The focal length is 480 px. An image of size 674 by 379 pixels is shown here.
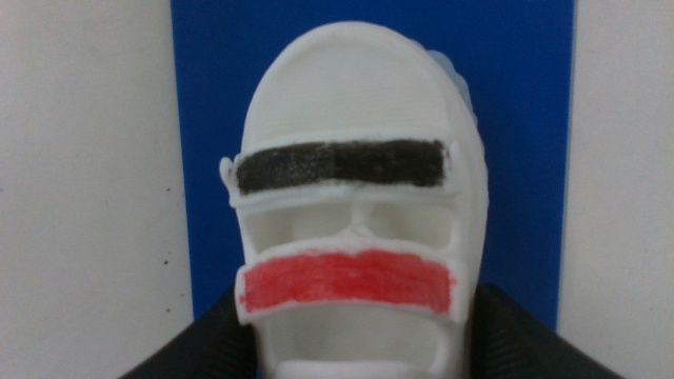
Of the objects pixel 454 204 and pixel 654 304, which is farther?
pixel 654 304

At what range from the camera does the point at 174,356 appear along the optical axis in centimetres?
8.0

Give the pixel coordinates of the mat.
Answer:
[205,105]

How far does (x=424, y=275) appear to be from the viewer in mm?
96

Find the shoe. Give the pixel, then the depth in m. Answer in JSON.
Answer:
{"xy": [353, 105], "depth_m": 0.108}

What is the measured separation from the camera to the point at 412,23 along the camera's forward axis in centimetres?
12.4

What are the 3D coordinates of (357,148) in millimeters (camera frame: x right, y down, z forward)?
(4, -8, 97)

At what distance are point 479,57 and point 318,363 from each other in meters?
0.085

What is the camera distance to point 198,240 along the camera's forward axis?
0.438ft

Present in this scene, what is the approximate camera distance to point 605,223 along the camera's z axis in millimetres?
125

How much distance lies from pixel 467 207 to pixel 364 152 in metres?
0.041

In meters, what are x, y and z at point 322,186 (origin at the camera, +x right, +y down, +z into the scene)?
(-0.003, 0.000, 0.097)

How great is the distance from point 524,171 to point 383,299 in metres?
0.059

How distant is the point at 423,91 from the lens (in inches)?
4.24

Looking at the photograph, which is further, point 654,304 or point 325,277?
point 654,304

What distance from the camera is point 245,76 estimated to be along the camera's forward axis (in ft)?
0.416

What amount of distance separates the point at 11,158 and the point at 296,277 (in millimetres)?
94

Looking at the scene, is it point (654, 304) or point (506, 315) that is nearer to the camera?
point (506, 315)

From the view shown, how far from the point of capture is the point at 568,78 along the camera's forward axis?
0.405 feet
